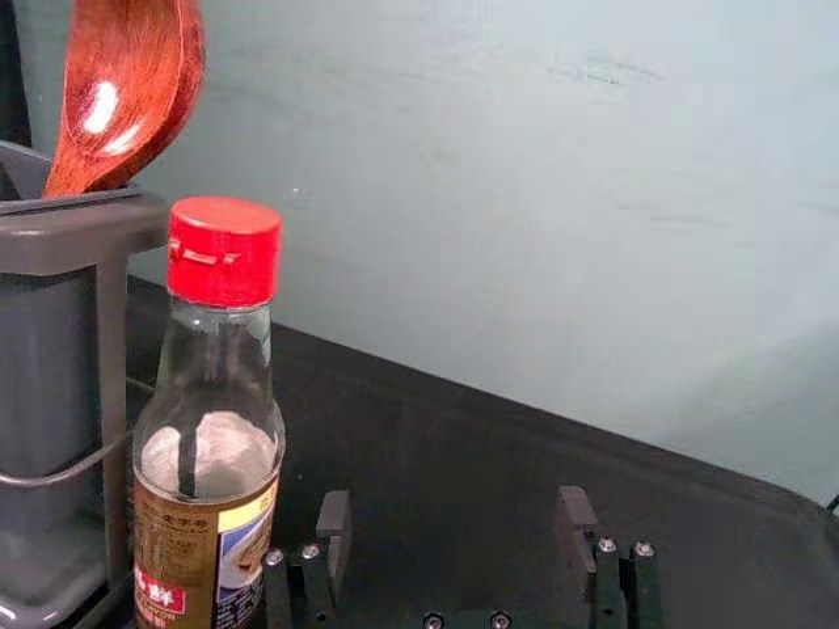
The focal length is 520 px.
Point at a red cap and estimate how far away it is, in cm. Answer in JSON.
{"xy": [223, 236], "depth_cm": 13.1}
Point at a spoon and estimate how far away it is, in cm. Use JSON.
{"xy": [135, 51], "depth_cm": 15.4}
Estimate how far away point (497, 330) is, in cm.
72.7
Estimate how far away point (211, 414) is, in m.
0.155
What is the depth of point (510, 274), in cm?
69.2
